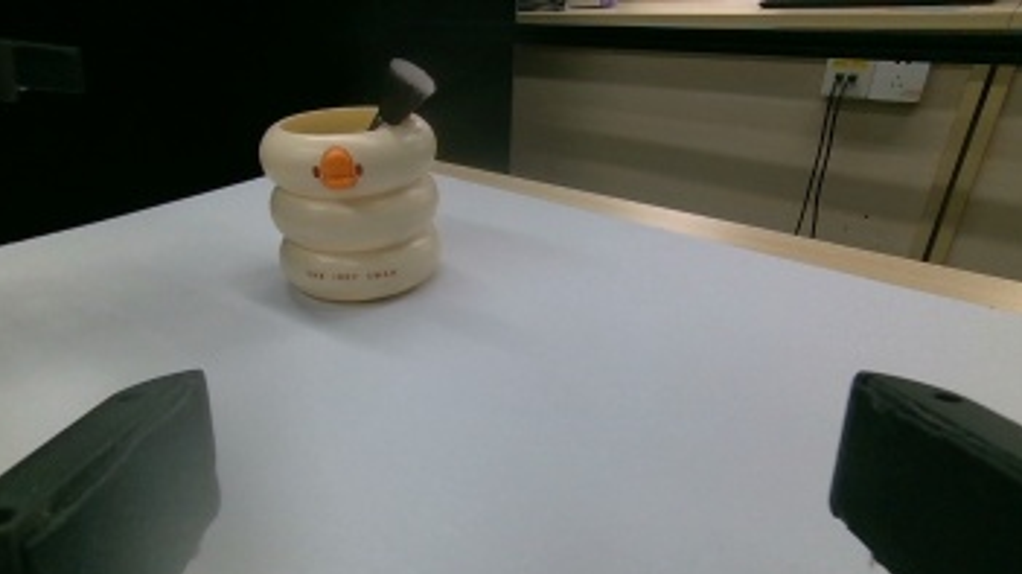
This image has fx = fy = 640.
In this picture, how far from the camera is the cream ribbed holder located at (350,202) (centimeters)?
Approximately 34.6 centimeters.
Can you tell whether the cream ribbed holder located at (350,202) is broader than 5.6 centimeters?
Yes.
